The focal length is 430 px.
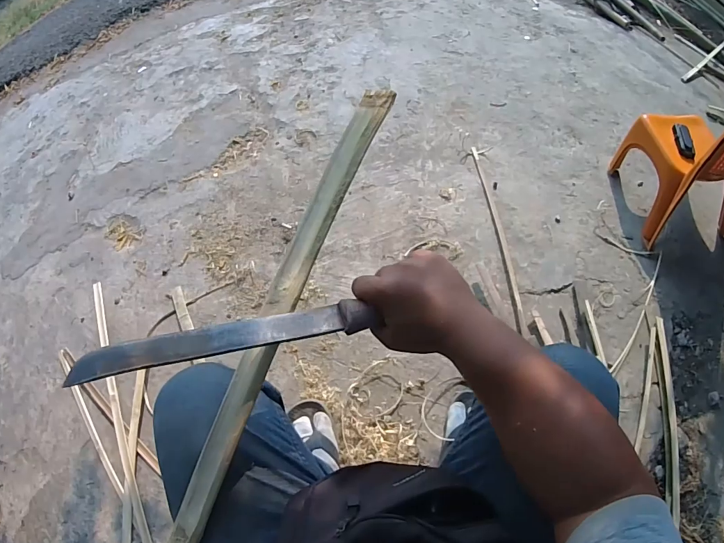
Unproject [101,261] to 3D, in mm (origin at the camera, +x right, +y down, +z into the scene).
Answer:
(-690, -43, 989)

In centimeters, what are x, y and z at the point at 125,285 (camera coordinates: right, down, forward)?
(-58.6, 2.2, 95.0)

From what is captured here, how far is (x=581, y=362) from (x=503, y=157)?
2.590ft

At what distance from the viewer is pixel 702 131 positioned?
33.71 inches

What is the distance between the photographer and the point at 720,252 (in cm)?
90.6

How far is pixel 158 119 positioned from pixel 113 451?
1071mm

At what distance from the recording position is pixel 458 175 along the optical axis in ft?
3.480

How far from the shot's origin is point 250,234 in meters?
1.005

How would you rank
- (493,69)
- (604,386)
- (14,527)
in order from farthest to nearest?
1. (493,69)
2. (14,527)
3. (604,386)

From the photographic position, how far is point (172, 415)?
42.7cm

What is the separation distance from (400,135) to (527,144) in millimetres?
357

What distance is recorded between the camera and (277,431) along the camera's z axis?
1.492ft

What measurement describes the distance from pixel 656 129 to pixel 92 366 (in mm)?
1226

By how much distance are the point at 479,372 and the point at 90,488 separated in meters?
0.879

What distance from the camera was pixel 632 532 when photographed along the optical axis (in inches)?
9.40

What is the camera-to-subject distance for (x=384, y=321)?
0.402 m

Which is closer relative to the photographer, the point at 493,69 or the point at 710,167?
the point at 710,167

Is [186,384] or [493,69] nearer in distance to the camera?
[186,384]

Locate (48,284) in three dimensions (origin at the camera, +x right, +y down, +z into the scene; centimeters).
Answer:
(-86.6, 1.2, 95.7)

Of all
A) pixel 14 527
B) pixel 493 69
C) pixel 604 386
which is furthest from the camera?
pixel 493 69

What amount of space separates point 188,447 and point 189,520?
3.25 inches

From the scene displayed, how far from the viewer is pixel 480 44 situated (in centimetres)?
134.6
